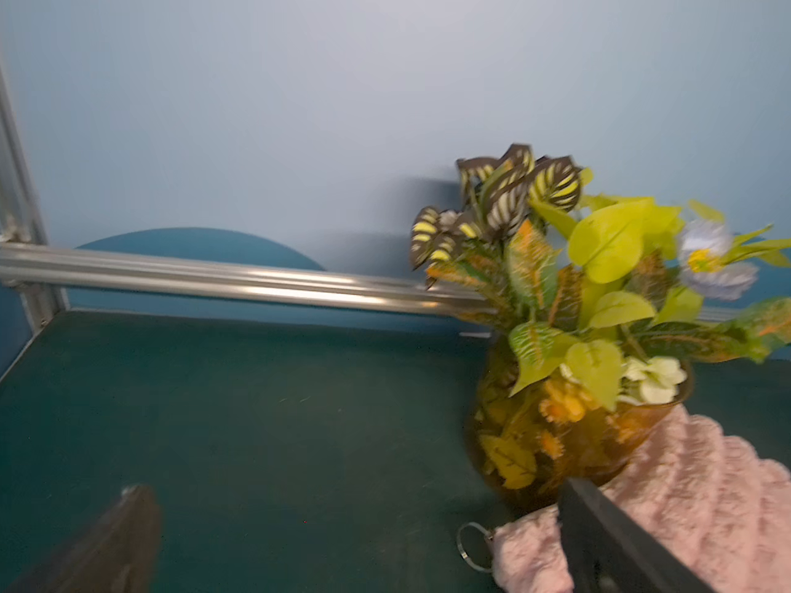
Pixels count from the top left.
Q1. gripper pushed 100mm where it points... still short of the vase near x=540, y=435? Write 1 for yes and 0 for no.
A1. 1

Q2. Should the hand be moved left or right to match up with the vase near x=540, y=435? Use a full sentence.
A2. Horizontally, the vase near x=540, y=435 is offset from the gripper to the right.

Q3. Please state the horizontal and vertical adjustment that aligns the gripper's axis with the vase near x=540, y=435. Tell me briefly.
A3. It's 161mm right and 208mm down.

